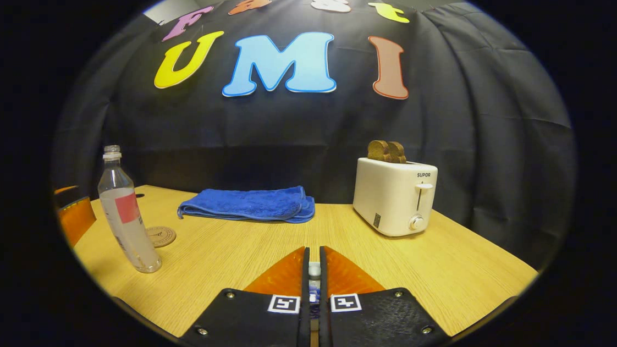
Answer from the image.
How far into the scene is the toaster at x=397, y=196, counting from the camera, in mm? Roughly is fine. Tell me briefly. Roughly 286 millimeters.
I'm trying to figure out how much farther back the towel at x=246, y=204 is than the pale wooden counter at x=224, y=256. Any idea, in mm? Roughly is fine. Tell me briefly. by 183 millimeters
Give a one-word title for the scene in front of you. Tabletop
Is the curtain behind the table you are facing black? Yes, the curtain behind the table is black.
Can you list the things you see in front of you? I see a plastic bottle, a round coaster, a folded blue cloth, a white toaster with bread in it, a wooden table, and colourful letters on a black curtain.
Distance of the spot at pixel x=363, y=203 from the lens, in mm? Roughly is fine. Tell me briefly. About 408 millimeters.
